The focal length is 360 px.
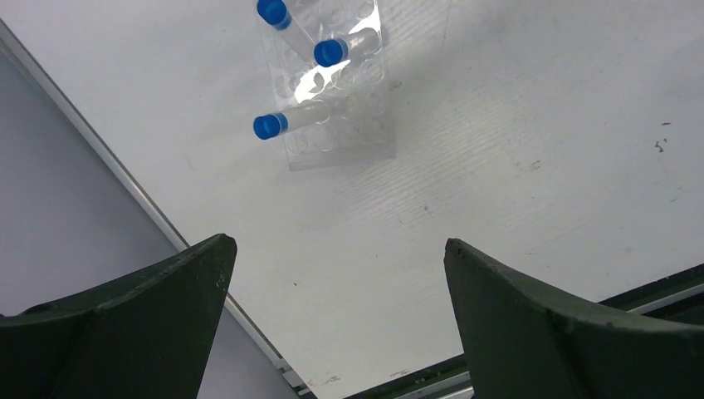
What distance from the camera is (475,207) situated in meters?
0.28

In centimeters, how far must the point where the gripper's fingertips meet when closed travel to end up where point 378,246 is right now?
16.2

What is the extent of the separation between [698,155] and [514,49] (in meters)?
0.15

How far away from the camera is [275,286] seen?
0.34 metres

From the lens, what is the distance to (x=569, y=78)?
0.24 meters

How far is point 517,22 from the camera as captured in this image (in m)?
0.23

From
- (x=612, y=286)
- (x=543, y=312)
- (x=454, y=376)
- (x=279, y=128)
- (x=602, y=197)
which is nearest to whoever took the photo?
(x=543, y=312)

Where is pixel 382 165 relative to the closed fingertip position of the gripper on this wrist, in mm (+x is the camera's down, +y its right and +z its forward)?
(-47, 30, 131)

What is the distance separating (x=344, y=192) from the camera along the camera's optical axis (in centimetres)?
29.3

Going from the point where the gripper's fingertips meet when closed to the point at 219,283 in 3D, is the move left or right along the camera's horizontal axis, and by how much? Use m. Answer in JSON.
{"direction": "left", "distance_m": 0.044}

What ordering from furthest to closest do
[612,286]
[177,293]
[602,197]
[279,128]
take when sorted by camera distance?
[612,286], [602,197], [279,128], [177,293]

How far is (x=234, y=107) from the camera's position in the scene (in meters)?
0.28

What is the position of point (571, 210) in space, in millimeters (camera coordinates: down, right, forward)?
(5, 172, 277)

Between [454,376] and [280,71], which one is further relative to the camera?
[454,376]

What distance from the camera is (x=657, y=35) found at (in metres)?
0.23

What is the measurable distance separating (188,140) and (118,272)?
132 millimetres

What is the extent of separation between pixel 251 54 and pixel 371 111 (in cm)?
9.7

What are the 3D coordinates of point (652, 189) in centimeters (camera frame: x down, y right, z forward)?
(-1.1, 22.5, 26.3)

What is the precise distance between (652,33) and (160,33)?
1.103 feet

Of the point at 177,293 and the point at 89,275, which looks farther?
the point at 89,275

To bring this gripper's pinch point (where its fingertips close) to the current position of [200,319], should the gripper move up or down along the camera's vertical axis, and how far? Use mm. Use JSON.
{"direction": "down", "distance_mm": 21}

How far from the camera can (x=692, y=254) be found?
278 millimetres

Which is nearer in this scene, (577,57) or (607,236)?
(577,57)

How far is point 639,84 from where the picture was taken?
0.24 meters

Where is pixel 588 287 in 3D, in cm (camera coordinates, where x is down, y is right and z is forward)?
(7.0, 20.0, 29.9)

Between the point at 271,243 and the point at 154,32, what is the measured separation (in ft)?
0.61

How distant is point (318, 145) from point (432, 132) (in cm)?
8.7
